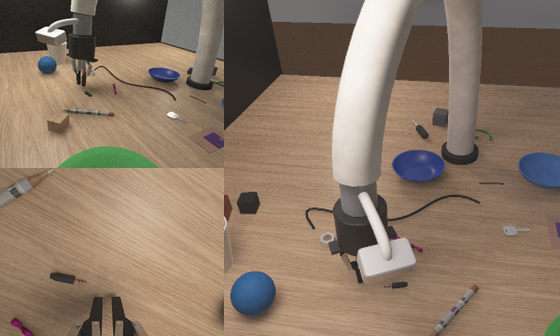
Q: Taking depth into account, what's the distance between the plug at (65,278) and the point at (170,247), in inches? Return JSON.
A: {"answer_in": 4.8}
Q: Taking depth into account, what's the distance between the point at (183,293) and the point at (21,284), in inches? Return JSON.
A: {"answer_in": 7.6}
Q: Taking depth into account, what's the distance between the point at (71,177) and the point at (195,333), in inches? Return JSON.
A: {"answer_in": 9.7}
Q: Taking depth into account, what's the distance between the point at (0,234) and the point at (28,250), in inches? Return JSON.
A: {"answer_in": 1.2}
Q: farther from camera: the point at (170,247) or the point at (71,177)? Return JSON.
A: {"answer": "point at (170,247)"}
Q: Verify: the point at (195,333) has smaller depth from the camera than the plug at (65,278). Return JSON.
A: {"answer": false}
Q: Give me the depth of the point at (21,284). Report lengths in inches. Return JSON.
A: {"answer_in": 7.0}
